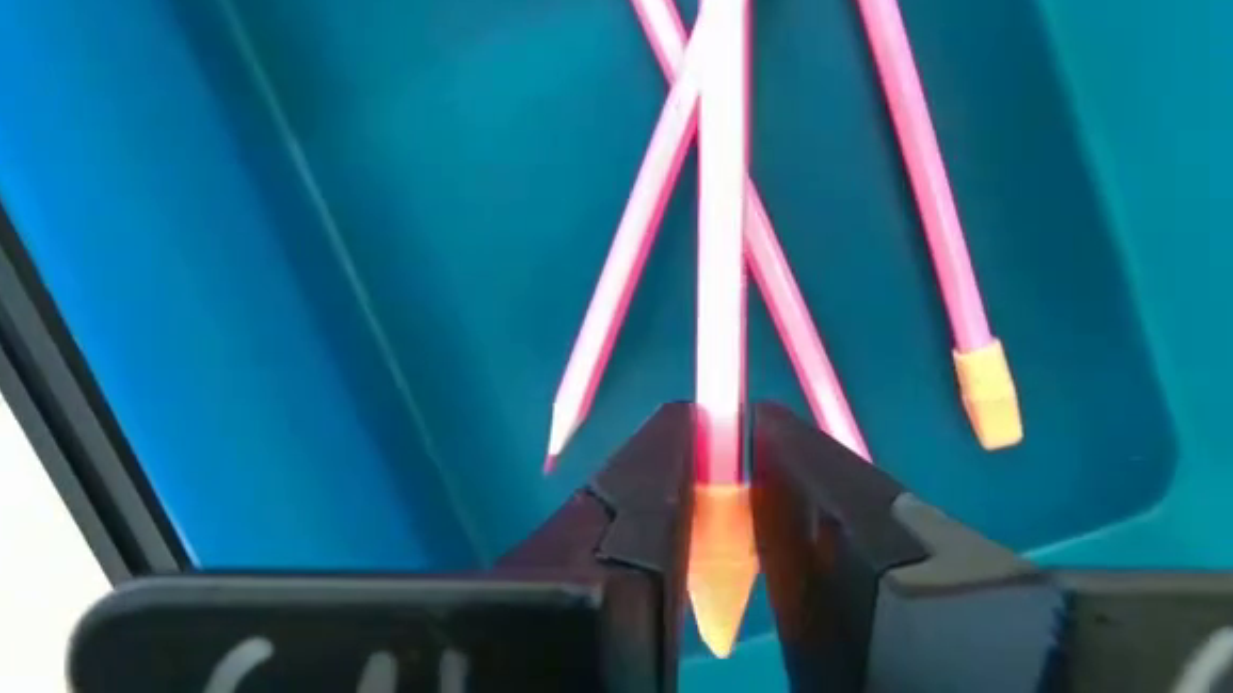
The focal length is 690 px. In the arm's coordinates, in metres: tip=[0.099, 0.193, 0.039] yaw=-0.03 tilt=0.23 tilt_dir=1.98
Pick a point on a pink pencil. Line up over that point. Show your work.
Pink pencil: pixel (722, 246)
Where the gripper would land: (732, 436)
Offset right in the picture ≈ -0.002 m
Offset up in the picture ≈ 0.029 m
Picture right, in the arm's axes = (cos(yaw), sin(yaw)) = (cos(-0.03), sin(-0.03)) = (1.000, -0.030)
Picture up, in the arm's axes = (-sin(yaw), cos(yaw)) = (0.030, 1.000)
Move = offset right · picture right + offset up · picture up = -0.002 · (1.000, -0.030) + 0.029 · (0.030, 1.000) = (-0.001, 0.029) m
Goal = tip + move = (0.099, 0.193) + (-0.001, 0.029) = (0.098, 0.222) m
Distance to move = √((-0.001)² + 0.029²) = 0.029 m
Lined up before the move (within 0.02 m)? 0.029 ≥ 0.02, so no
